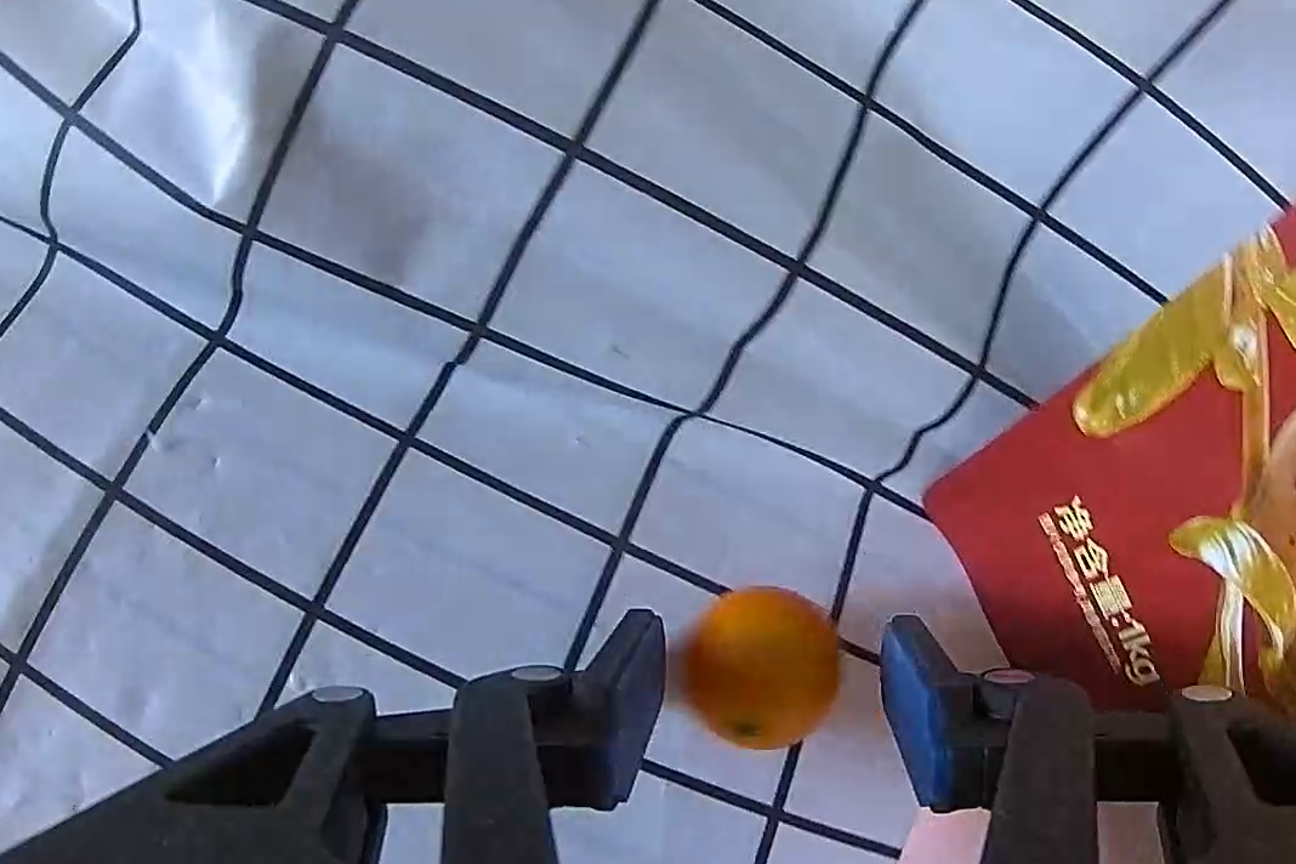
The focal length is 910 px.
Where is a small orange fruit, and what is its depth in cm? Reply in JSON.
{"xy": [761, 669], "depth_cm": 15.7}
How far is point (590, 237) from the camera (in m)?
0.162
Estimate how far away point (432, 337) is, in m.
0.167
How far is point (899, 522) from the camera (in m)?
0.207
